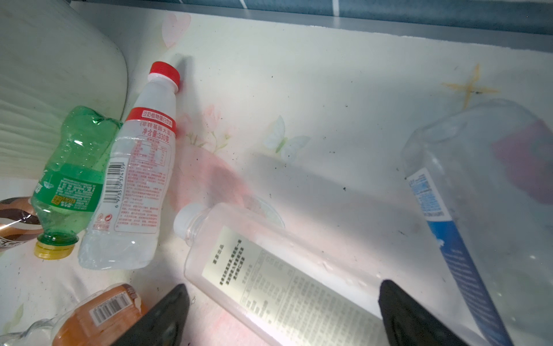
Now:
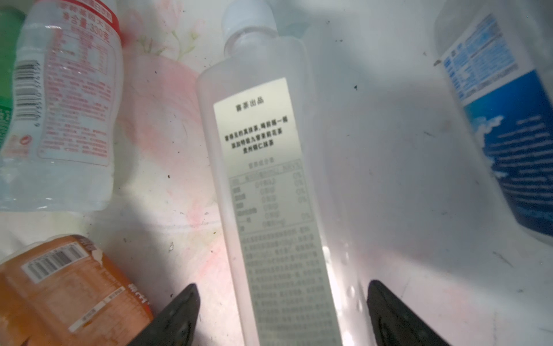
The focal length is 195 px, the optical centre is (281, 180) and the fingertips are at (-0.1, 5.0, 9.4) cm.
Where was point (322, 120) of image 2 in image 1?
[318, 211]
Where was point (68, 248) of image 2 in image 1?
[120, 297]
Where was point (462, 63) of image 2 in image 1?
[417, 192]
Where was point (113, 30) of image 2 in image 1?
[172, 132]
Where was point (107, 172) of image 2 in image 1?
[154, 238]
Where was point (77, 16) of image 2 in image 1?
[151, 130]
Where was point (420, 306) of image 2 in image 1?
out of view
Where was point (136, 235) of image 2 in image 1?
[167, 285]
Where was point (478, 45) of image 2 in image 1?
[422, 188]
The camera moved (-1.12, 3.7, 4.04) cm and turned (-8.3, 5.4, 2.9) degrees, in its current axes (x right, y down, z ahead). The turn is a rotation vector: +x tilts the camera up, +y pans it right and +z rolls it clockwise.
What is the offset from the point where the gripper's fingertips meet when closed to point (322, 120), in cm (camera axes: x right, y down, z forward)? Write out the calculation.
Same point in image 1: (318, 211)
Lens distortion: small, but non-square pixels can throw off triangulation
Depth ≈ 13.0 cm
Right of the camera ≈ 2.8 cm
Down from the camera ≈ -3.7 cm
Offset = (right, down, depth) - fingertips = (2.8, -3.7, 13.0) - (-0.1, 5.0, 9.4) = (2.9, -8.7, 3.6) cm
Would closing now pinch that exact spot? no
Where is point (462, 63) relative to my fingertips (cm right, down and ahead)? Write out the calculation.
Same point in image 1: (417, 192)
Lens distortion: small, but non-square pixels can throw off triangulation
Depth ≈ 9.4 cm
Right of the camera ≈ 8.7 cm
Down from the camera ≈ -5.3 cm
Offset = (right, down, depth) - fingertips = (8.7, -5.3, 9.4) - (-0.1, 5.0, 9.4) = (8.8, -10.3, 0.0) cm
Would closing now pinch that exact spot? no
